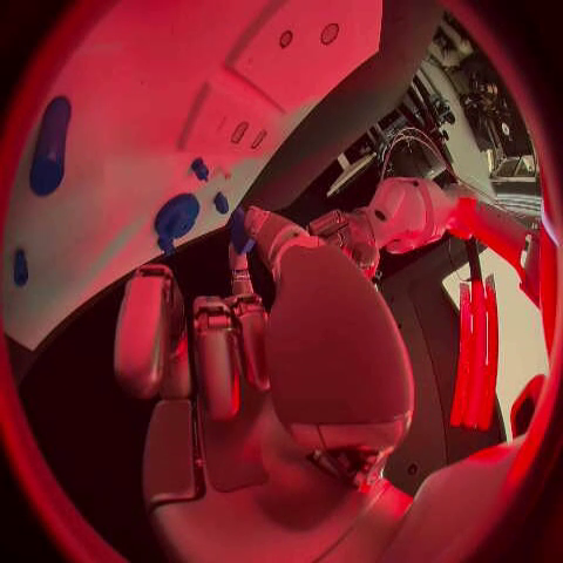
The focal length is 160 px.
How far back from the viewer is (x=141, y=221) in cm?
12.9

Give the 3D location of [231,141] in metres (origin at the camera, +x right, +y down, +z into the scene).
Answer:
(-0.046, -0.115, 0.136)

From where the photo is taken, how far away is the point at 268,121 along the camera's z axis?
0.144 metres

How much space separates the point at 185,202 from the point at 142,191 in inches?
2.18

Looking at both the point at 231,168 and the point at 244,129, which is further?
the point at 231,168

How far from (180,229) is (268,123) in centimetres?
14.7

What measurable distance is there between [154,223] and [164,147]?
88mm

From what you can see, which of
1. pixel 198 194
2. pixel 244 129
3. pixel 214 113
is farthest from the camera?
pixel 198 194

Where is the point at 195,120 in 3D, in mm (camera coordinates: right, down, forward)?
(-62, -98, 88)

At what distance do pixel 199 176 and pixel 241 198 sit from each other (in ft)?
0.529

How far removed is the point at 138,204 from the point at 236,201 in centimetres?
19.0

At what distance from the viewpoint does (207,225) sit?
0.904 feet

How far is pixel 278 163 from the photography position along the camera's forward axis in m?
0.270

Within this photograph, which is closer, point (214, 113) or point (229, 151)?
point (214, 113)

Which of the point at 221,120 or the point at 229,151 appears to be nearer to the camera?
the point at 221,120

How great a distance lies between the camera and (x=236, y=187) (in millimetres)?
238

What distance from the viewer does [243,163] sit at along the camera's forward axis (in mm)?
196

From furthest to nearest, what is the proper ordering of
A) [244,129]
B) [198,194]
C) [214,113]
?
[198,194], [244,129], [214,113]

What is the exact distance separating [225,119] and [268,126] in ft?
0.215

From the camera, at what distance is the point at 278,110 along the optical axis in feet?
0.455

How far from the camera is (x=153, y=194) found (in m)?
0.117

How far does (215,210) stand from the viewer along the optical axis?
9.88 inches

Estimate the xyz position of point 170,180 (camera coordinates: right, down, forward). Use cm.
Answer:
(-10.4, -8.0, 12.4)
